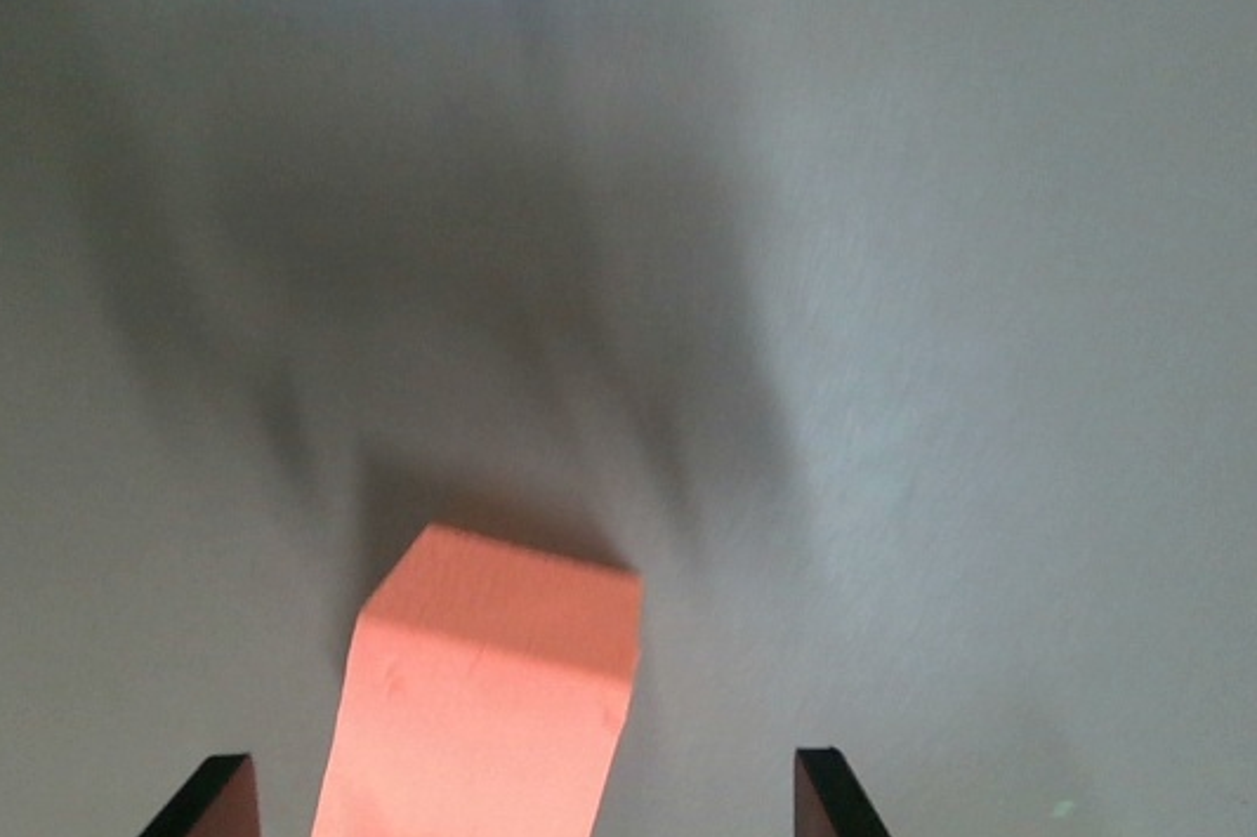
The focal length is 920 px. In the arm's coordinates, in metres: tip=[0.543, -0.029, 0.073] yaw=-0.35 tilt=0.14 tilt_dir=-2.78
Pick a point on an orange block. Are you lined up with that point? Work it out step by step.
Orange block: at (496, 651)
Going straight down, the gripper lands at: (544, 704)
Error right in the picture ≈ -0.010 m
Error up in the picture ≈ 0.010 m
Picture right, in the arm's axes = (cos(yaw), sin(yaw)) = (cos(-0.35), sin(-0.35)) = (0.939, -0.343)
Picture up, in the arm's axes = (-sin(yaw), cos(yaw)) = (0.343, 0.939)
Move = error right * picture right + error up * picture up = -0.010 * (0.939, -0.343) + 0.010 * (0.343, 0.939) = (-0.006, 0.013) m
New position = tip + move = (0.543, -0.029) + (-0.006, 0.013) = (0.537, -0.016) m
Length of the move = sqrt((-0.006)^2 + 0.013^2) = 0.014 m
Lined up (within 0.02 m)? 0.014 < 0.02, so yes
